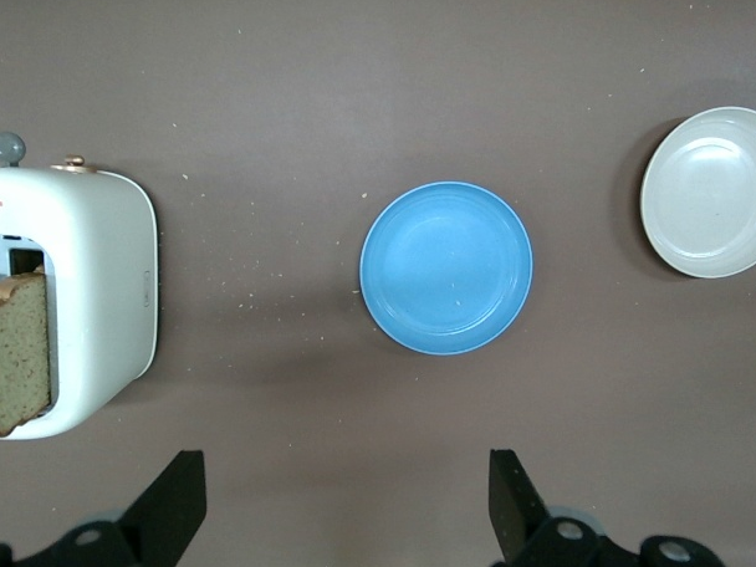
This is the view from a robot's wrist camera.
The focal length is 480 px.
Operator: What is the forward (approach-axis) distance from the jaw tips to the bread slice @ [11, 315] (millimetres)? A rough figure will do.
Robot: 179 mm more.
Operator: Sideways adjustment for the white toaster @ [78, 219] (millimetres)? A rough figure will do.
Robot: I'd say 227 mm to the left.
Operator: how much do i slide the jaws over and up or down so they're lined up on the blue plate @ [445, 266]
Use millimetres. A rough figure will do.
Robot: 86 mm to the right and 40 mm up, then it's aligned.
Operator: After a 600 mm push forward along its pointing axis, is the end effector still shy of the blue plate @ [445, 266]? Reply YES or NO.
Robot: NO
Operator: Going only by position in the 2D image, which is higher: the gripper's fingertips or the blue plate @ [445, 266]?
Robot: The blue plate @ [445, 266] is higher in the 2D image.
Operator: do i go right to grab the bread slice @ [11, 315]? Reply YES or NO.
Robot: NO
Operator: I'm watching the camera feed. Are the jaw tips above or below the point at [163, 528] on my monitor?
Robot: The jaw tips appear above the point at [163, 528] in the picture.
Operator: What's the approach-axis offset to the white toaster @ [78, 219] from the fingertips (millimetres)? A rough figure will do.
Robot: Still 221 mm.
